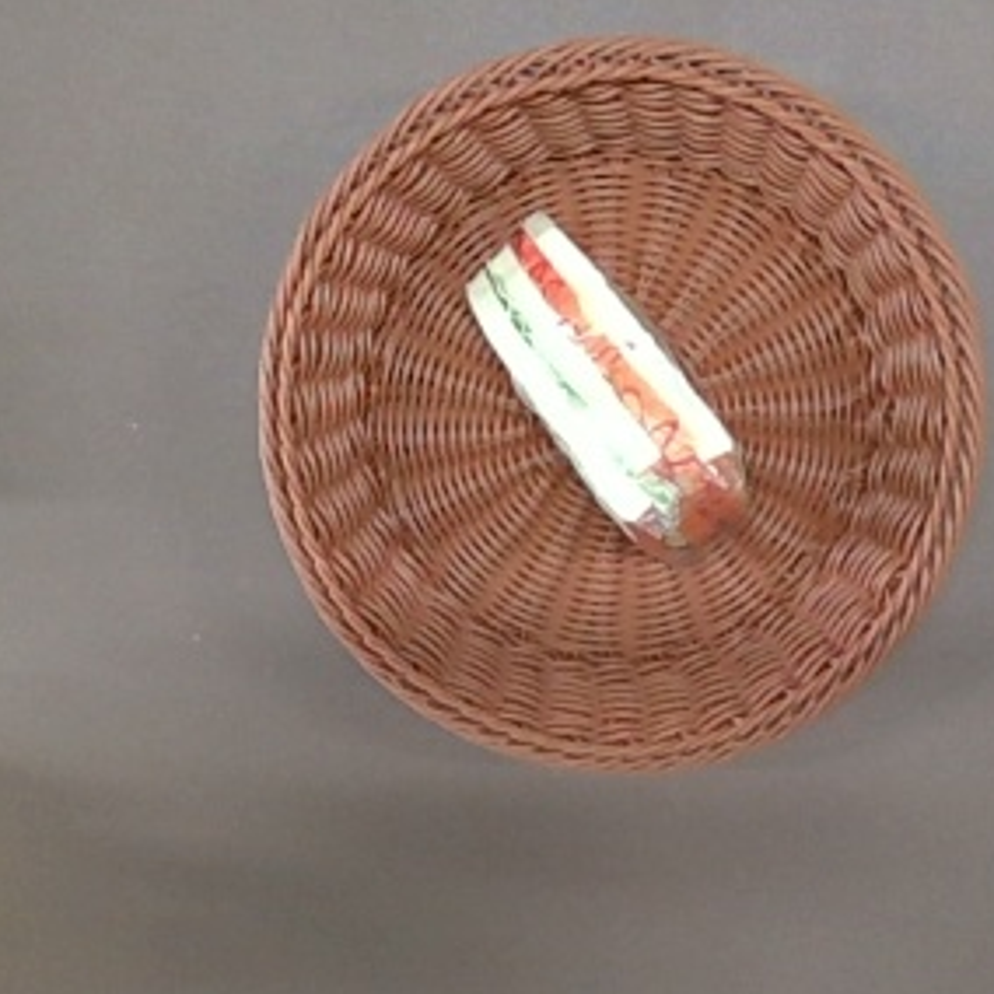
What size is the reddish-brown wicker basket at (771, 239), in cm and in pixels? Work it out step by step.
True size ≈ 29.2 cm
Opposite edges: (623, 40), (623, 768)
Size in the image = 768 - 40 = 728 px
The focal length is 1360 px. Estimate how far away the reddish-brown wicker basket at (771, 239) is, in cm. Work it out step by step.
Distance from the camera = focal length · true size / size in the image = 1360 · 29.2 / 728 = 54.5 cm
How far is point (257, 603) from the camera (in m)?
0.630
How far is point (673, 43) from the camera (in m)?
0.518
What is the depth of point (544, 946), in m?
0.664
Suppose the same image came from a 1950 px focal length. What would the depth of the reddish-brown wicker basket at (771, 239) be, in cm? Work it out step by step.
Distance from the camera = focal length · true size / size in the image = 1950 · 29.2 / 728 = 78.2 cm
